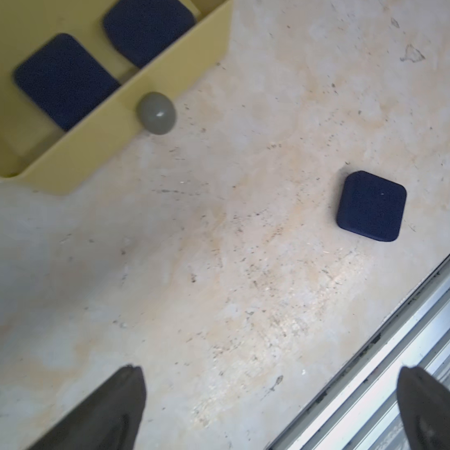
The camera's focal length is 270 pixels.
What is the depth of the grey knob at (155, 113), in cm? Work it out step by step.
Physical span ≈ 2.6 cm
Edges: (142, 124), (171, 102)
Span in pixels = √((171 − 142)² + (124 − 102)²) = 36 px
Distance = focal length × physical span ÷ span in pixels = 270 × 2.6 ÷ 36 = 19.5 cm
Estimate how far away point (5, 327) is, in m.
0.208
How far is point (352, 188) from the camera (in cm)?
25.0
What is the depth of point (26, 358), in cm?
21.0
